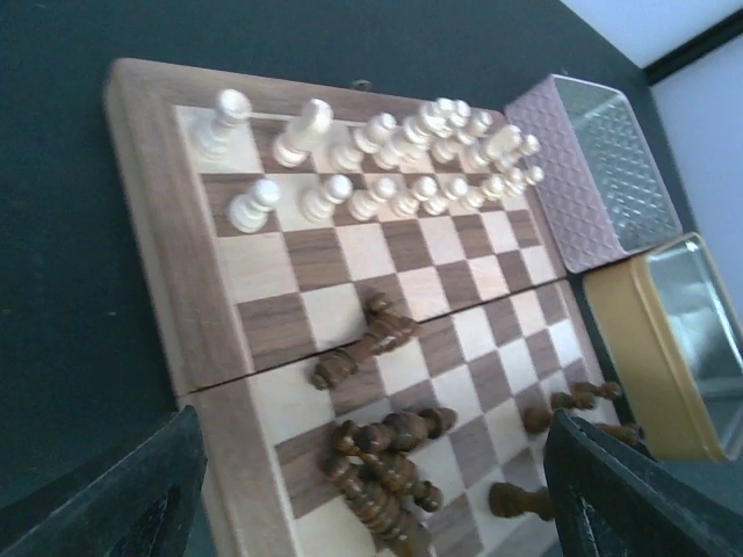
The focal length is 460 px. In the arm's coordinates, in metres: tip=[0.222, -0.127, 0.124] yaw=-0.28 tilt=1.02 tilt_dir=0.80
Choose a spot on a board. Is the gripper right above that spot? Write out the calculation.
Board: pixel (251, 304)
Spot straight below the gripper: (219, 452)
Offset right in the picture ~ 0.005 m
Offset up in the picture ~ 0.058 m
Picture right, in the arm's axes = (cos(yaw), sin(yaw)) = (cos(-0.28), sin(-0.28)) = (0.961, -0.276)
Picture up, in the arm's axes = (-sin(yaw), cos(yaw)) = (0.276, 0.961)
Move = offset right * picture right + offset up * picture up = 0.005 * (0.961, -0.276) + 0.058 * (0.276, 0.961) = (0.021, 0.054) m
Goal = tip + move = (0.222, -0.127) + (0.021, 0.054) = (0.243, -0.073) m
Distance to move = sqrt(0.021**2 + 0.054**2) = 0.058 m
Lined up (within 0.02 m)? 0.058 >= 0.02, so no
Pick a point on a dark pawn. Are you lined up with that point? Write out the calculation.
Dark pawn: pixel (509, 501)
Spot straight below the gripper: (219, 452)
Offset right in the picture ~ 0.149 m
Offset up in the picture ~ -0.020 m
Picture right, in the arm's axes = (cos(yaw), sin(yaw)) = (cos(-0.28), sin(-0.28)) = (0.961, -0.276)
Picture up, in the arm's axes = (-sin(yaw), cos(yaw)) = (0.276, 0.961)
Move = offset right * picture right + offset up * picture up = 0.149 * (0.961, -0.276) + (-0.020) * (0.276, 0.961) = (0.138, -0.060) m
Goal = tip + move = (0.222, -0.127) + (0.138, -0.060) = (0.360, -0.187) m
Distance to move = sqrt(0.138**2 + (-0.060)**2) = 0.150 m
Lined up (within 0.02 m)? 0.150 >= 0.02, so no
